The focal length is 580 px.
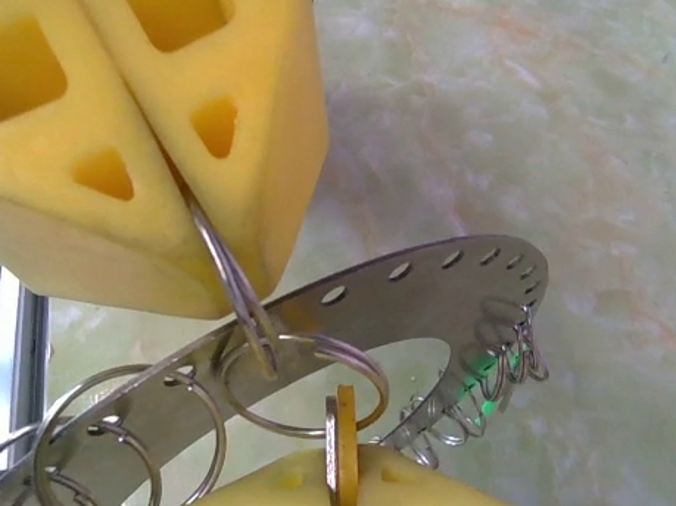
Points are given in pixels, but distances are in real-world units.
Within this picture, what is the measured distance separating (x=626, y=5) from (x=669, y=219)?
179 mm

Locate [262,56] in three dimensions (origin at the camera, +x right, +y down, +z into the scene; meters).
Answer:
(-0.008, -0.021, 0.061)

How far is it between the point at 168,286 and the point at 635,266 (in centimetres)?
25.1

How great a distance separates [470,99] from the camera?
0.326 meters

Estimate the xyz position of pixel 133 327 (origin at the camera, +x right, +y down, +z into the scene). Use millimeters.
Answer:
(-89, 32, 247)

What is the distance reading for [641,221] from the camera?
0.902 feet

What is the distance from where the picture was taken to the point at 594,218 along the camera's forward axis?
0.276 metres

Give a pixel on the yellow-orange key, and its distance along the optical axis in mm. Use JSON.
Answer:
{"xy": [340, 436], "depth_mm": 81}

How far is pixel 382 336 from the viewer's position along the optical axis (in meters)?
0.130

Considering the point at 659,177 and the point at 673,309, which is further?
the point at 659,177

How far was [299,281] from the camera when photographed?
259mm

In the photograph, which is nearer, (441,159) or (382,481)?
(382,481)

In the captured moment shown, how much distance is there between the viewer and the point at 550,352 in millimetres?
238

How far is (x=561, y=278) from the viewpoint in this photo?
0.845ft

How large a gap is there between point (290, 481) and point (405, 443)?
0.133 metres

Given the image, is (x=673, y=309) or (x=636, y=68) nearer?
(x=673, y=309)

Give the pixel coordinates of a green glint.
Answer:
(488, 408)

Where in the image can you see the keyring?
(374, 371)

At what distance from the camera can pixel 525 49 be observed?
0.350 meters

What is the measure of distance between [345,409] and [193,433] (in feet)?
0.161
